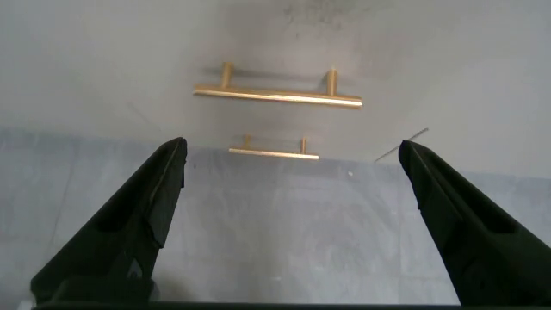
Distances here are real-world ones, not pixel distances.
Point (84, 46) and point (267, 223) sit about 49.2 cm from each other.
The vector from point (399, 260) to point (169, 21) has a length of 65.5 cm.
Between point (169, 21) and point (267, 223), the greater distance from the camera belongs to point (267, 223).
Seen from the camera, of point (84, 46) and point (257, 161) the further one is point (257, 161).
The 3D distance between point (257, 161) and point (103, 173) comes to 36.9 cm.
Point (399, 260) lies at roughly 63.9 cm from the camera.
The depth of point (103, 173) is 66.5 cm.
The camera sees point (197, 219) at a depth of 64.9 cm.
